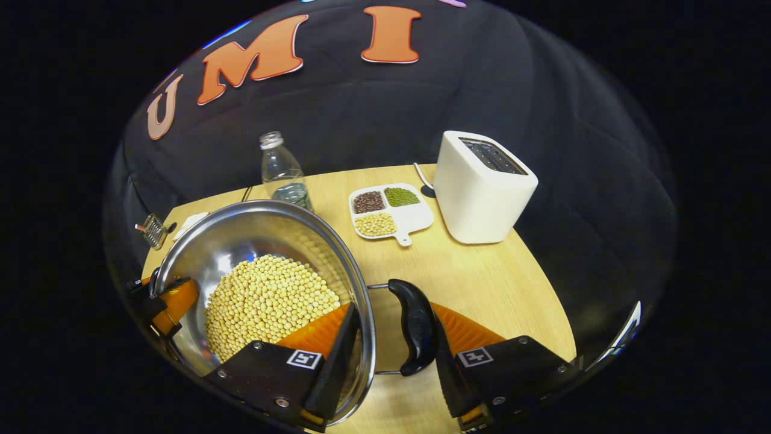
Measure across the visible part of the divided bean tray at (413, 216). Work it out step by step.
Actual size ~ 13.8 cm
Opposite edges: (351, 220), (430, 211)
Size in the image = sqrt((430 - 351)**2 + (220 - 211)**2) = 80 px
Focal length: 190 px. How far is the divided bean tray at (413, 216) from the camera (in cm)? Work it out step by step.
Depth = focal length * actual size / size in the image = 190 * 13.8 / 80 = 32.8 cm
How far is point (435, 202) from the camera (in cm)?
37.1
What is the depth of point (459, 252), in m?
0.276
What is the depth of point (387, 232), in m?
0.295
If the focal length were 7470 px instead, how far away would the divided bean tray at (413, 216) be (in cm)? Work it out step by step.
Depth = focal length * actual size / size in the image = 7470 * 13.8 / 80 = 1288.6 cm
